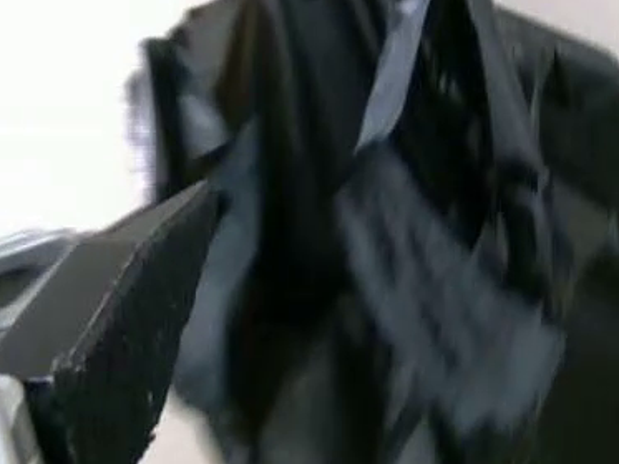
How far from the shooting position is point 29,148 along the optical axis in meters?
0.54

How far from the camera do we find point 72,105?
0.49 m

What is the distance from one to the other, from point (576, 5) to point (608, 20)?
17 millimetres

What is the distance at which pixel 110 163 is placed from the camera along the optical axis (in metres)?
0.48

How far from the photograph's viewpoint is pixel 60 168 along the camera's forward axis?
52.3 cm

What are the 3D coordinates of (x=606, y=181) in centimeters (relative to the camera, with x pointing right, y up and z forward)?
(14.8, 1.9, 24.9)

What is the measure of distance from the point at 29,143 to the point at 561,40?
0.48 metres

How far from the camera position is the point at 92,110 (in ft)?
1.56

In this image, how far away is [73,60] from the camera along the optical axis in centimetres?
46.6

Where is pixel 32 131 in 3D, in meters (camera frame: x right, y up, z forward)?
(-0.249, 0.070, 0.526)

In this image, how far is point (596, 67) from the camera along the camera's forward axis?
0.785 ft

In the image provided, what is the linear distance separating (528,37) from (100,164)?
0.38m

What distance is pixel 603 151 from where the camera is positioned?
0.25 meters

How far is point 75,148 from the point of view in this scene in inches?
19.77

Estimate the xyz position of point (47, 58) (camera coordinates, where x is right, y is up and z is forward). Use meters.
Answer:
(-0.218, 0.110, 0.482)
